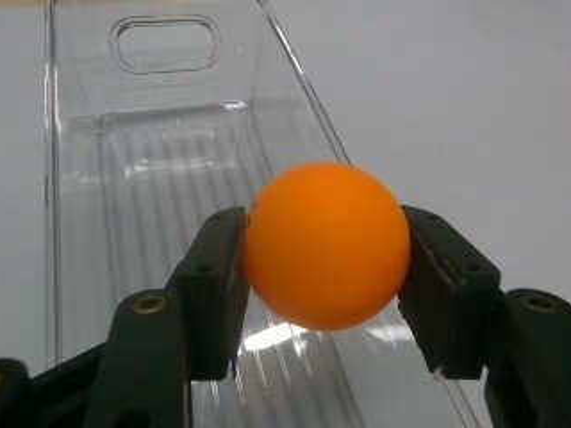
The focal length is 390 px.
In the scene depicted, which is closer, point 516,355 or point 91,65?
point 516,355

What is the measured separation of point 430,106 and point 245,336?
8.40 inches

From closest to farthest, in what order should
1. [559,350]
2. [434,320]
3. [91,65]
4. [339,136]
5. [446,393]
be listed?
[559,350] < [434,320] < [446,393] < [91,65] < [339,136]

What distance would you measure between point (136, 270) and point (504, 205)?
21.9cm

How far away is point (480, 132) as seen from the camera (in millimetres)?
277

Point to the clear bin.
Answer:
[84, 222]

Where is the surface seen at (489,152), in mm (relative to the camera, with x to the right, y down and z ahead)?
(141, -43, 267)

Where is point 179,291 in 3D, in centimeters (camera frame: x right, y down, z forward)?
(-2.0, 1.4, 7.2)

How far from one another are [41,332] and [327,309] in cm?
14.7

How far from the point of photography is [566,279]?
0.220 metres

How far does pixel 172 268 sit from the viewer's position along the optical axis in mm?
188

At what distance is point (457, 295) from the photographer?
69 mm

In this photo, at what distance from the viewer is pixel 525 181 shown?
0.257 meters

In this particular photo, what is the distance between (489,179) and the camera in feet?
0.832

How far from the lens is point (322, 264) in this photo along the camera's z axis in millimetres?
76

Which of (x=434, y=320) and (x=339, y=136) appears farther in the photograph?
(x=339, y=136)

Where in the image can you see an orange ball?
(325, 245)

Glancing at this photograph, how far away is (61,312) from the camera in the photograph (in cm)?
16.9

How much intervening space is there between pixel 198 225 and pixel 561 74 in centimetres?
33.9
